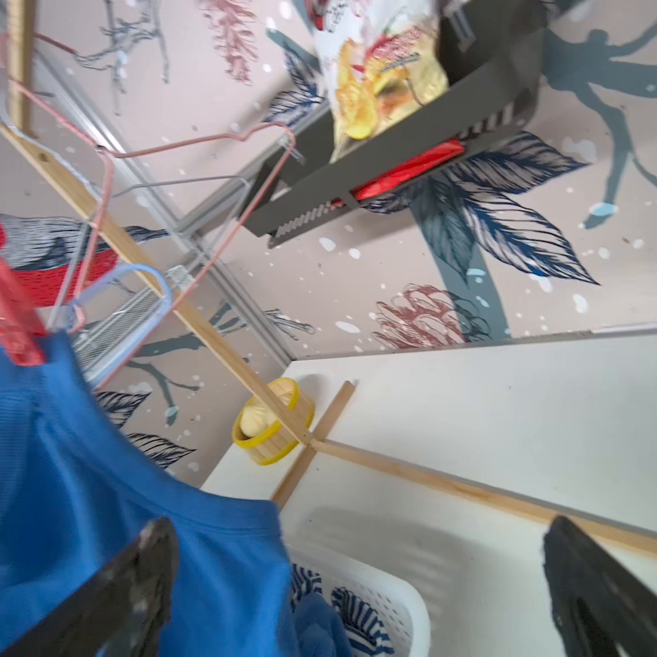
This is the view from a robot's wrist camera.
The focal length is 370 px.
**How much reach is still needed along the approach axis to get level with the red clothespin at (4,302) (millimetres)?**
Roughly 107 mm

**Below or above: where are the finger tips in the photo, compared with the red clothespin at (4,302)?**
Below

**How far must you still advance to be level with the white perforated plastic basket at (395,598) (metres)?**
Roughly 0.12 m

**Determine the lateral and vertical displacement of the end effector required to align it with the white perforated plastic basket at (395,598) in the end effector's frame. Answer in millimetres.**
Right: 30 mm, down: 244 mm

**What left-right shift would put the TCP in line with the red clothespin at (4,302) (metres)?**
Left: 0.18 m

